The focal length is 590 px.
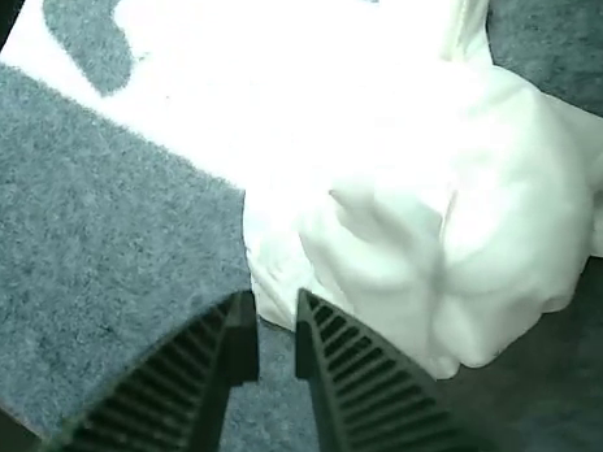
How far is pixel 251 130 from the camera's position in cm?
32.9

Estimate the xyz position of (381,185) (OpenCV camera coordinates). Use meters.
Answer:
(0.032, -0.017, 0.238)

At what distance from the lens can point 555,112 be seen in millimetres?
242

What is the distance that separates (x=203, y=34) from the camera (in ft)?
1.123

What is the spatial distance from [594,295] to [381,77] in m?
0.143

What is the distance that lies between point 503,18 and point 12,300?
1.075 feet

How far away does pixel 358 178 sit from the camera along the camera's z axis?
241mm

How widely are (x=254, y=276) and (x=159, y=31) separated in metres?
0.162

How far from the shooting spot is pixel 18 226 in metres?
0.368

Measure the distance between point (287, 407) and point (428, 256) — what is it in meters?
0.128

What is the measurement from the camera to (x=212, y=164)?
1.097 ft

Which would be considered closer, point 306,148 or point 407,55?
point 407,55

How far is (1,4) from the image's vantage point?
651 mm

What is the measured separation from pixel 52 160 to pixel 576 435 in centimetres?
32.6

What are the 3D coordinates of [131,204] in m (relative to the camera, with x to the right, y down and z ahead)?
(-0.101, -0.013, 0.347)

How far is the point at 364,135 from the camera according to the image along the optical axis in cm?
26.1

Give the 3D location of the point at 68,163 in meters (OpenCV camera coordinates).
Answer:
(-0.145, -0.039, 0.362)

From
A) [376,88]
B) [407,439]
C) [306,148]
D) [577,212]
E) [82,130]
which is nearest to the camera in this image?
[407,439]

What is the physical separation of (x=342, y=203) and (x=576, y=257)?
0.095 meters

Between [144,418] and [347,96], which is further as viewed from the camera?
[347,96]

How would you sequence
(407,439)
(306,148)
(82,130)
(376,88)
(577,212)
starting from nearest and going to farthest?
1. (407,439)
2. (577,212)
3. (376,88)
4. (306,148)
5. (82,130)

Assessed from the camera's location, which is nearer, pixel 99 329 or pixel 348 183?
pixel 348 183

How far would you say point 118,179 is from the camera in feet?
1.152
